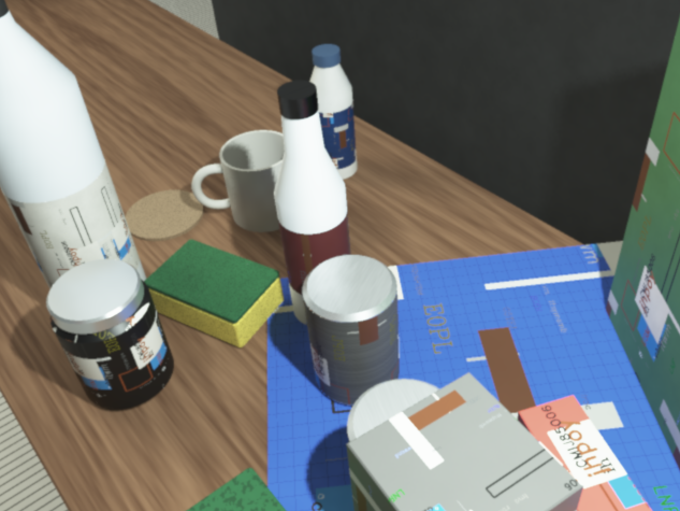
In the comparison between the point at [472, 45] and the point at [415, 336], the closer to the camera is the point at [415, 336].
In the comparison between the bottle located at [40, 142] and the coaster located at [163, 215], the closer to the camera is the bottle.
In the comparison between the point at [212, 484] and the mug located at [247, 184], the closer to the camera is the point at [212, 484].
In the comparison between the point at [247, 112] and the point at [198, 301], the closer to the camera is the point at [198, 301].
The distance of the bottle located at [40, 142] from the point at [247, 112] is about 45.3 cm.
Taking depth into account, the coaster located at [163, 215] and the mug located at [247, 184] are 13.0 cm apart.
The estimated distance from the point at [198, 301] to the point at [472, 45] is 71.5 cm.
The point at [75, 216] appears at a camera distance of 60.3 cm.
